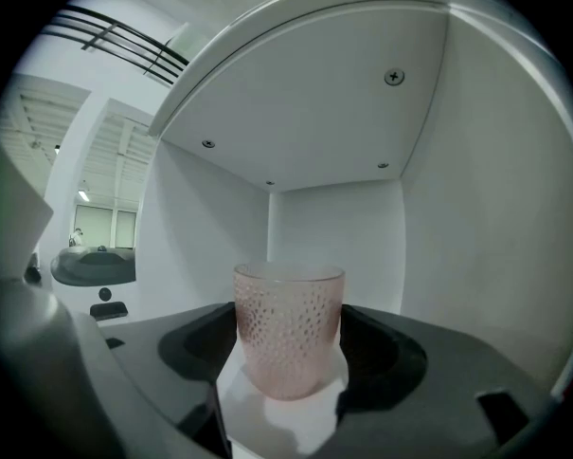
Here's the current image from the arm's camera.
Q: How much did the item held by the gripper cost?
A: Can't tell from the photo.
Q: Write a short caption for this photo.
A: A gripper holds a textured pale pink cup inside a white compartment.
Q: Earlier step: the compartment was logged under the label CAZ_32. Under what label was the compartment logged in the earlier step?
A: CAZ_32
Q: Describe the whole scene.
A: A gripper with dark fingers holds a translucent pinkish cup with a dotted texture inside a white compartment with screws in its top panel. To the left, a bright white interior with a dark railing up high can be seen.
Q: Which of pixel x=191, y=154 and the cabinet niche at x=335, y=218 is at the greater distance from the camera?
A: the cabinet niche at x=335, y=218
